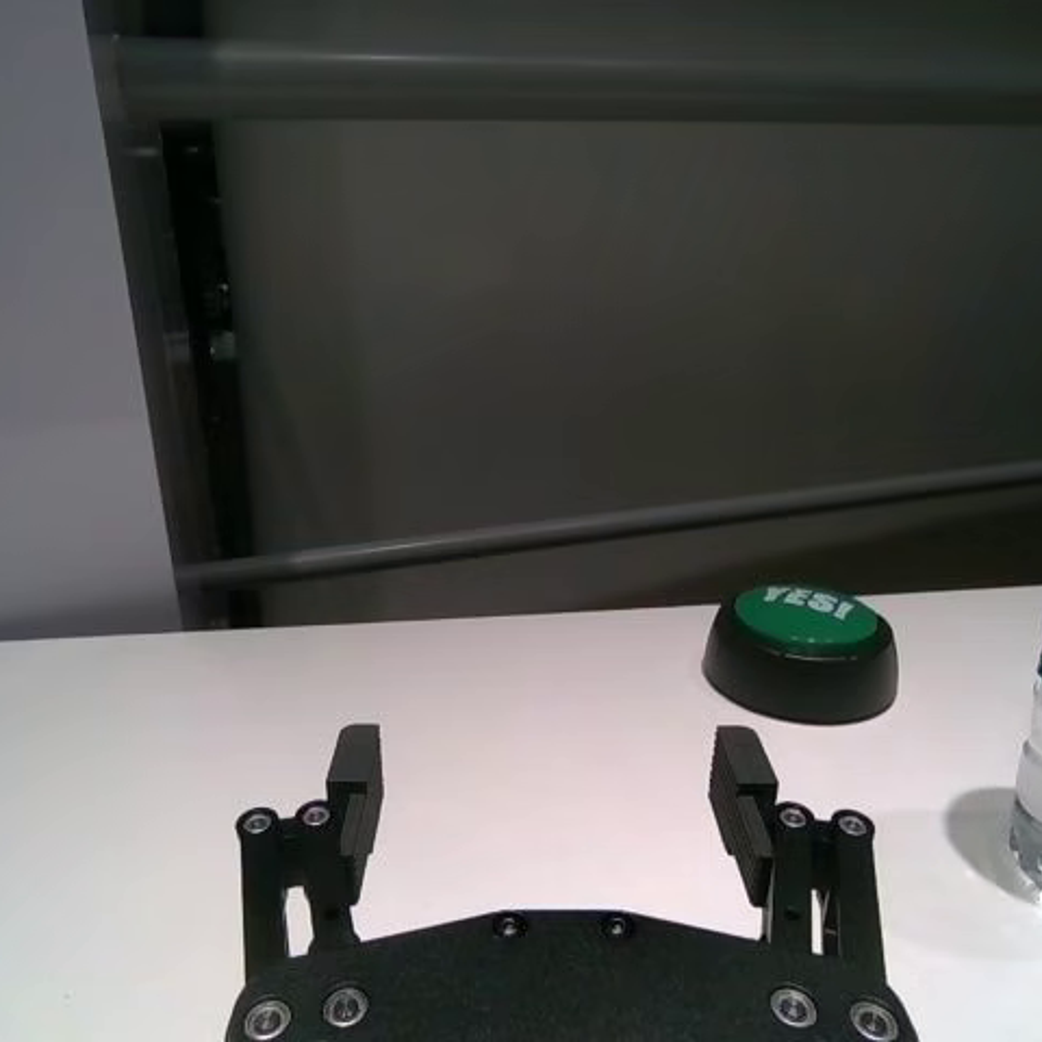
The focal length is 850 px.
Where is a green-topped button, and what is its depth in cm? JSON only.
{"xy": [797, 652], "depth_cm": 35.9}
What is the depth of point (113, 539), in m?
0.459
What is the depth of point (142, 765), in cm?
34.4
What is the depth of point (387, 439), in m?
0.838
